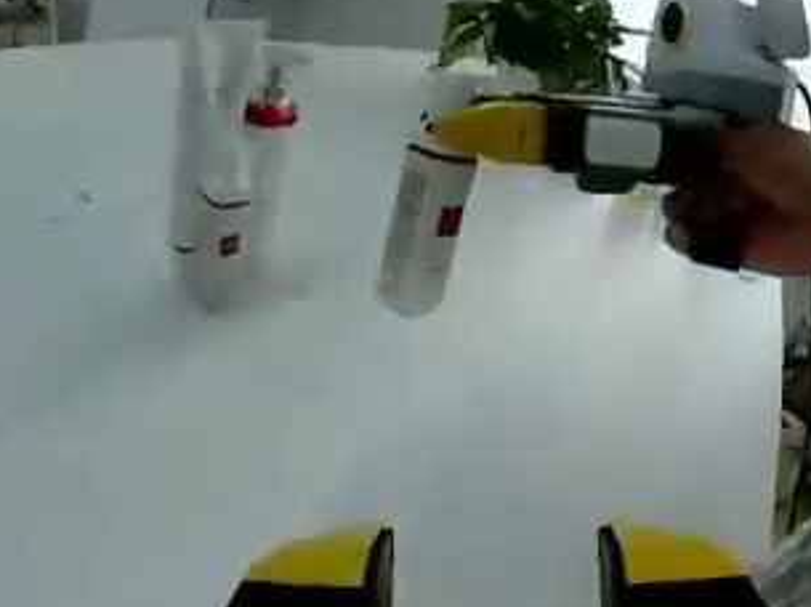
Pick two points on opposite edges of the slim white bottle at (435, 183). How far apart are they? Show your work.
Real size ≈ 11.9 cm
Edge pixels: (403, 312), (463, 71)
Apparent size = √((463 - 403)² + (312 - 71)²) = 248 px
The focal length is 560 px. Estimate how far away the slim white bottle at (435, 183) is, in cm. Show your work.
Depth = focal length × real size / apparent size = 560 × 11.9 / 248 = 26.9 cm
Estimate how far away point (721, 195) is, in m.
0.272
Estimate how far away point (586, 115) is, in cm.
23.3
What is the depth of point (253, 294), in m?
0.384
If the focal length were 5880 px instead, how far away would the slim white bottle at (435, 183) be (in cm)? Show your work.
Depth = focal length × real size / apparent size = 5880 × 11.9 / 248 = 282.1 cm
